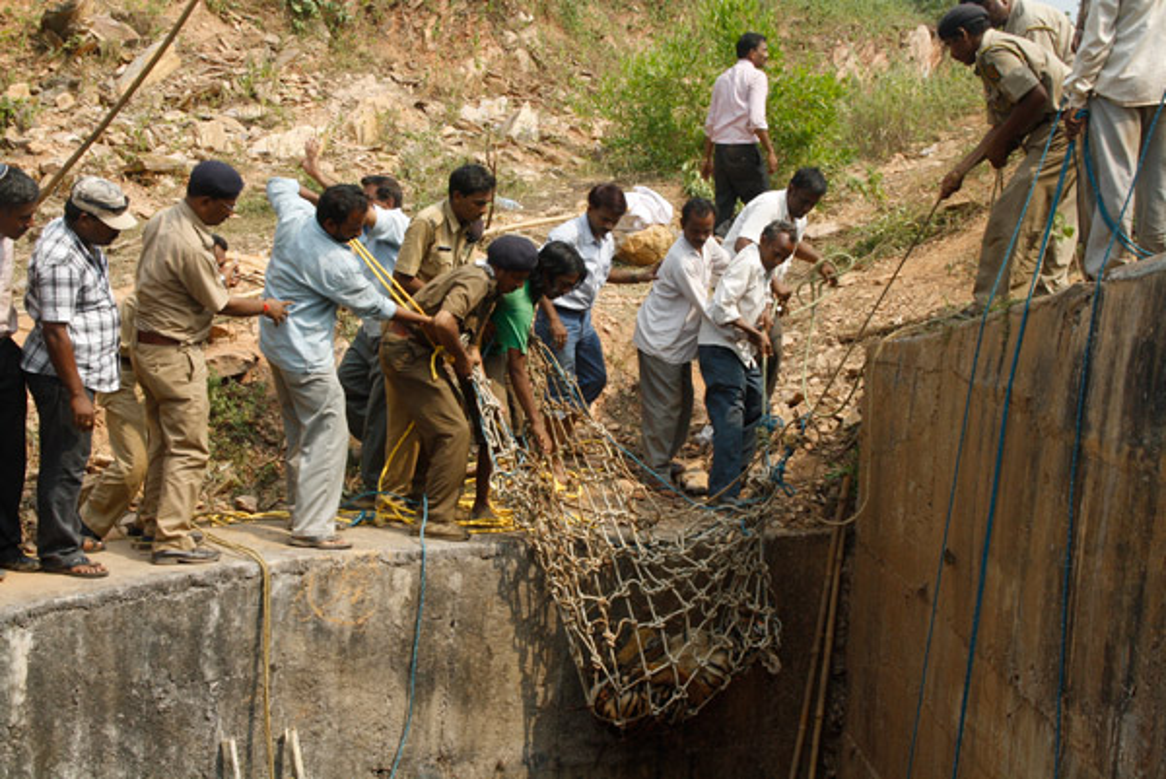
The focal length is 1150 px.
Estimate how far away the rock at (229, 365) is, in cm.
732.0
